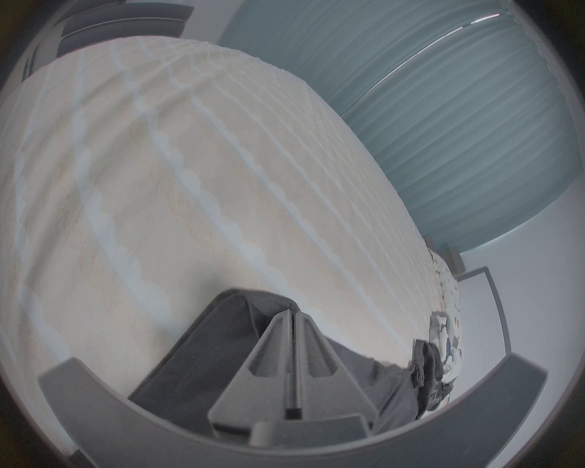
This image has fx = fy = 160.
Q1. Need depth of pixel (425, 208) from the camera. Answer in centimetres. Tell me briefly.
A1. The distance between the lens and pixel (425, 208) is 111.7 centimetres.

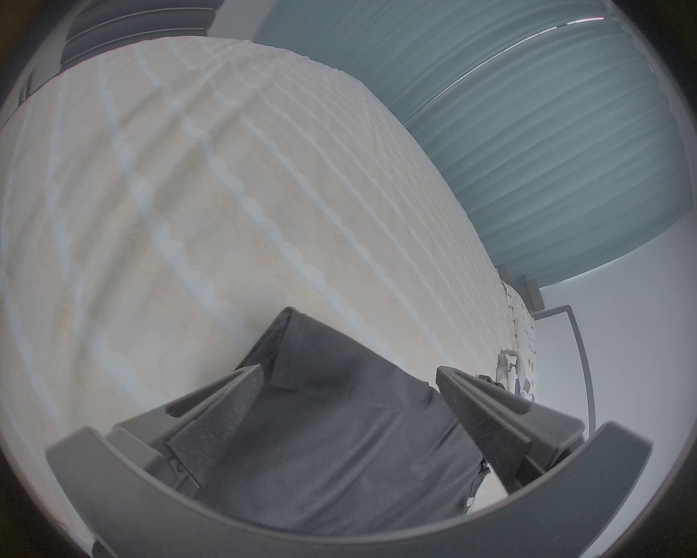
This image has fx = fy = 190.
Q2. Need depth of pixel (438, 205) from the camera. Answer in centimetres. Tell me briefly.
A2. The distance between the lens and pixel (438, 205) is 54.8 centimetres.

